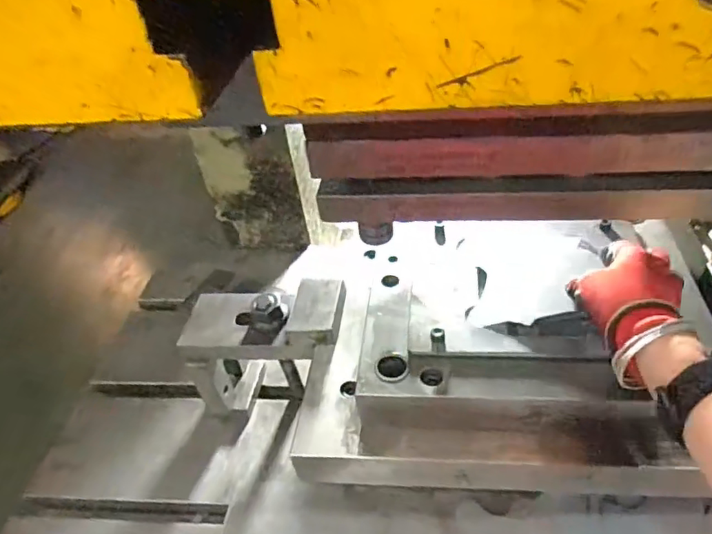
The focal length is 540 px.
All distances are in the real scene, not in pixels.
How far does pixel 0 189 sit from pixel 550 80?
2.868m

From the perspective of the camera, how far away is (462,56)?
16.2cm

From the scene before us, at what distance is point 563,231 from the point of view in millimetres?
563

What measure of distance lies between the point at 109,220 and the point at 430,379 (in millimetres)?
2522

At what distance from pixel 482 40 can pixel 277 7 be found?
0.061 metres

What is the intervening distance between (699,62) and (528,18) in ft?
0.178

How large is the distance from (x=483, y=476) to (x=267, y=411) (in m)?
0.304

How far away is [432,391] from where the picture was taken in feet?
1.472

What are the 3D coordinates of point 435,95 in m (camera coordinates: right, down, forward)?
(0.026, -0.055, 0.172)

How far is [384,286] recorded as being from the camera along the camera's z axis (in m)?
0.548

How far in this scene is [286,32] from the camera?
0.164 m

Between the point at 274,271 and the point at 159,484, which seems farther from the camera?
the point at 274,271

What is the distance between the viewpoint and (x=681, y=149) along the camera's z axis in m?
0.273

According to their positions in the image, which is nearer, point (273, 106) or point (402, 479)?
point (273, 106)

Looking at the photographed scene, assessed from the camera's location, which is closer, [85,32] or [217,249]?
[85,32]

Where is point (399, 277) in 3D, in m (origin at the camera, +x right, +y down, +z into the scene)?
(0.046, 0.011, 0.552)

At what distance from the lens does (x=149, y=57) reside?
17.5 centimetres

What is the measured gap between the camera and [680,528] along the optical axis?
467 mm

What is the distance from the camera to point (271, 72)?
0.173 m

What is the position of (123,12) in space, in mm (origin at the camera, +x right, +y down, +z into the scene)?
(-69, -76, 166)

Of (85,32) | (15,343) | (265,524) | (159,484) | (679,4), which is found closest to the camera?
(679,4)

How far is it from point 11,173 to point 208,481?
7.997ft

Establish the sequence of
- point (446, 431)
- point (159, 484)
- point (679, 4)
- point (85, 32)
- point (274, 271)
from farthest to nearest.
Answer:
point (274, 271) → point (159, 484) → point (446, 431) → point (85, 32) → point (679, 4)
